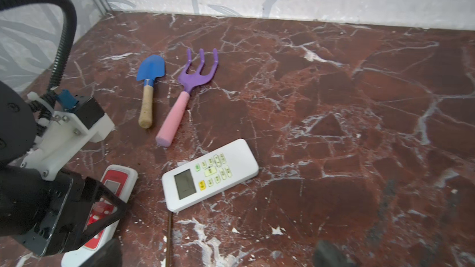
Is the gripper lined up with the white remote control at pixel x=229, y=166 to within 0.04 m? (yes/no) no
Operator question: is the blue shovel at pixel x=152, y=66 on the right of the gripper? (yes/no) no
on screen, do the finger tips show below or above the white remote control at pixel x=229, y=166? below
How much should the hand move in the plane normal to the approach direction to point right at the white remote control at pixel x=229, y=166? right by 2.2 cm / down by 6.3 cm
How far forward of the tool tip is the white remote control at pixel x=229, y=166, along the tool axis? 15.8 cm
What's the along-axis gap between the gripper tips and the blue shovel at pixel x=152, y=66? 39.7 cm
